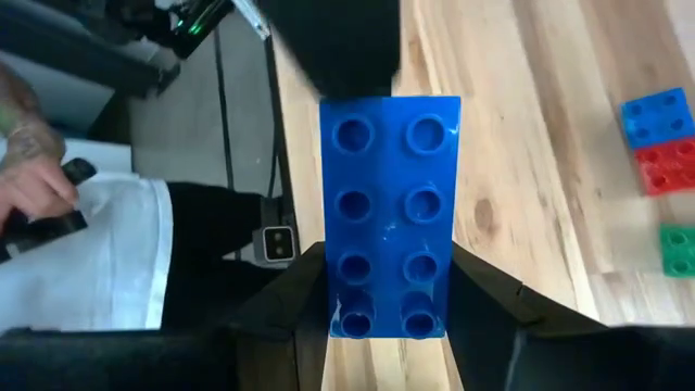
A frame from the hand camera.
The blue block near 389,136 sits 7.6 cm from the camera.
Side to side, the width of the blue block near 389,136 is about 2.9 cm.
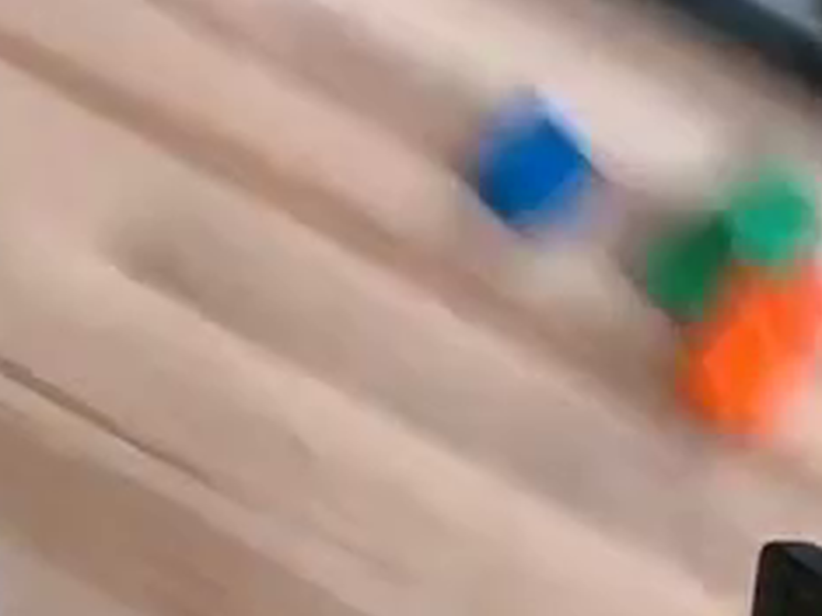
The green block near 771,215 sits 35.1 cm from the camera.
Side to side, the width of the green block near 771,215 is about 3.3 cm.
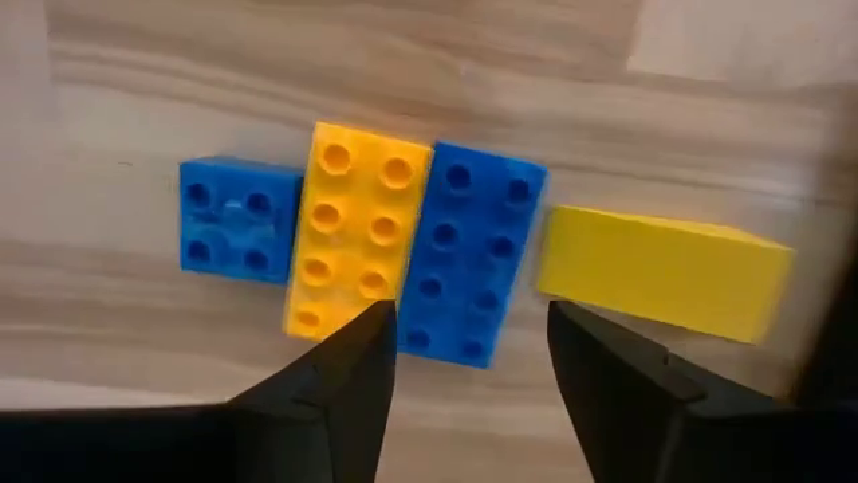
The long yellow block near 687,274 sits 13.0 cm from the camera.
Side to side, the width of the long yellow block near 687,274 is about 3.1 cm.
